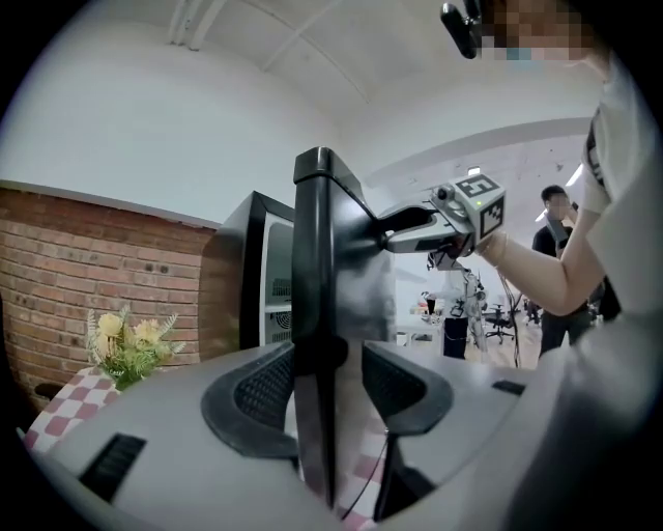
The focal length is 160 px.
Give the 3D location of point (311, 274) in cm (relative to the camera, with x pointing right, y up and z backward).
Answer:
(-1.4, -0.7, -10.6)

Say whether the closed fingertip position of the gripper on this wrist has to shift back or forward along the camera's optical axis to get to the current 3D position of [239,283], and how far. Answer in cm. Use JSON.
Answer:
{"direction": "forward", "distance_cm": 3.8}

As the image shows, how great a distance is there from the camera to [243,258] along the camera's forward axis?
0.489 ft

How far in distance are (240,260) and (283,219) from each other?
0.077 meters

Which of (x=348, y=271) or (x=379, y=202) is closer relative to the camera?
(x=348, y=271)

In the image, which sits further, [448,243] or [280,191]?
[280,191]

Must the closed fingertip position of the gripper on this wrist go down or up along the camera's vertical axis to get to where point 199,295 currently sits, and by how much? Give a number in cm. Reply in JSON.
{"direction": "down", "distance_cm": 2.8}

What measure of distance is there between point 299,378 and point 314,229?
10.9 centimetres

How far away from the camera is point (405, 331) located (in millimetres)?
1500

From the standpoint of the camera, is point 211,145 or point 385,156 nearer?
point 211,145

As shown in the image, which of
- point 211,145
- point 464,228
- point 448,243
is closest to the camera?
point 464,228

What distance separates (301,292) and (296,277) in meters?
0.012

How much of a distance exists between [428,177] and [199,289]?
11.501ft

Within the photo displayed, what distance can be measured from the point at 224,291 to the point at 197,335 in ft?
2.321

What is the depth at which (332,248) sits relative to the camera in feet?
0.357

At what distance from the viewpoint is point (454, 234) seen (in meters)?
0.181

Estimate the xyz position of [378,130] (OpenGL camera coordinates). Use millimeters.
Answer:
(469, 1326, -1239)

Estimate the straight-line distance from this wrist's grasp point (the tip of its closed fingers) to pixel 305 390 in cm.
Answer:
5.1

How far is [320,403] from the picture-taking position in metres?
0.091

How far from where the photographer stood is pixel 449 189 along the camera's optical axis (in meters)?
0.192

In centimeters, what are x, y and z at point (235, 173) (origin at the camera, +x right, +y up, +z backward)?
(-51.2, 48.2, -69.3)

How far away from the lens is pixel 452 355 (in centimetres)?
132.4

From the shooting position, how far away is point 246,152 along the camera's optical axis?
738mm

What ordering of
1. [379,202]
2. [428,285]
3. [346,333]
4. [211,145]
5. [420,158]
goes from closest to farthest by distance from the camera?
1. [346,333]
2. [211,145]
3. [420,158]
4. [379,202]
5. [428,285]

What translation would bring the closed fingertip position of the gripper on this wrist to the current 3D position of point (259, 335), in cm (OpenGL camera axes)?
(-8.5, -2.4, -4.1)

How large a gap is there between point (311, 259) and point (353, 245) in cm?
4.3

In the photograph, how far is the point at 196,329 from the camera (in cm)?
57.8
